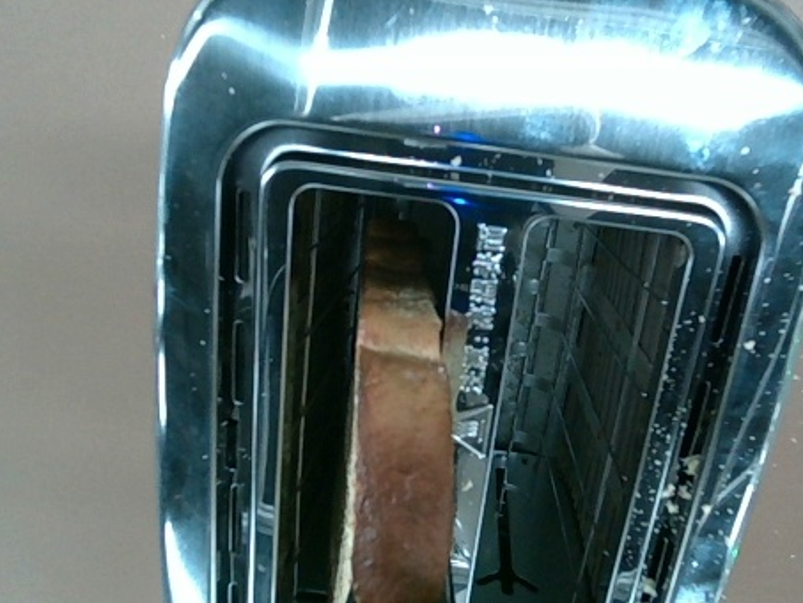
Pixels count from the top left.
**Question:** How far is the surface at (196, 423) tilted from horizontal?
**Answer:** 4 deg.

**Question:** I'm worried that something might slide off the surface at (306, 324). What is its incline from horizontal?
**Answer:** 74 deg.

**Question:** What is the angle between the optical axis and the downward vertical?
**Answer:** 17 deg.

